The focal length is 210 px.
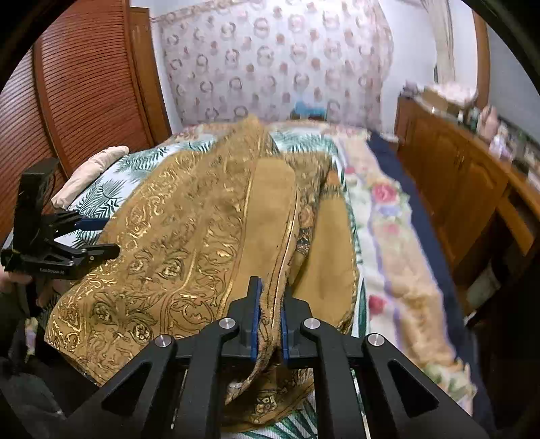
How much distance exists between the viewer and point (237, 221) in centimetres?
16.9

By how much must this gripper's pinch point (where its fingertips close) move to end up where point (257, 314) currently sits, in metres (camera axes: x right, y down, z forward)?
(-0.006, -0.001, -0.044)

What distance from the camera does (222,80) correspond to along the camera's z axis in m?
1.629

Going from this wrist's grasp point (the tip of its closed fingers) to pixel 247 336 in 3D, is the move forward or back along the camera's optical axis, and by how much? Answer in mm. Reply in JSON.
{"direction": "back", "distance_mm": 58}

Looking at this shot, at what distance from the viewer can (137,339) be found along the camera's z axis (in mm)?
119

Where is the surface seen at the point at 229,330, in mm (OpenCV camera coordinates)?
(-14, 37, 71)

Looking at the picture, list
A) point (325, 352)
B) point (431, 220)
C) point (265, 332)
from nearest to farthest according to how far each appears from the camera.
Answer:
point (325, 352), point (265, 332), point (431, 220)

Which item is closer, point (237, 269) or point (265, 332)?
point (265, 332)

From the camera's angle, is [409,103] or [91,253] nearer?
[91,253]

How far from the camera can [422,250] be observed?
1.541 feet

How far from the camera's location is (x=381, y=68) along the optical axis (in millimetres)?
1234

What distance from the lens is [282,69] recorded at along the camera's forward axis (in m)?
1.482

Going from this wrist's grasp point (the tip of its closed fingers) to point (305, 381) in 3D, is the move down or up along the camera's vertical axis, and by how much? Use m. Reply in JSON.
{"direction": "down", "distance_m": 0.055}

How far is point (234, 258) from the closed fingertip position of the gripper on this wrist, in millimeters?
37

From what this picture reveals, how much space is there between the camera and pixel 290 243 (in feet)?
0.443

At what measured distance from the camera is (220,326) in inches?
2.89

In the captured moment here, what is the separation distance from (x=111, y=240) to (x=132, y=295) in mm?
94

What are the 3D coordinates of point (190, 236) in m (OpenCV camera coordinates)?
(-0.069, 0.005, 0.179)

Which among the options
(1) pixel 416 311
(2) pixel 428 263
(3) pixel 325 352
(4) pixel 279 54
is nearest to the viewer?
(3) pixel 325 352

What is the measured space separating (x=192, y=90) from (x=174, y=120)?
1.415ft

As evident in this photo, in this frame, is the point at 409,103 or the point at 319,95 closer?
the point at 409,103

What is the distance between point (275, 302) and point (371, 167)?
877mm

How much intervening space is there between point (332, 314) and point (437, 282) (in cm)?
47.5

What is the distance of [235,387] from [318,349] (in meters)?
0.042

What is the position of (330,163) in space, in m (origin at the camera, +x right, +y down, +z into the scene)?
(0.079, -0.085, 0.250)

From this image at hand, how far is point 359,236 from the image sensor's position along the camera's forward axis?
1.722 feet

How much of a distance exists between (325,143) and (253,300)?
0.338 m
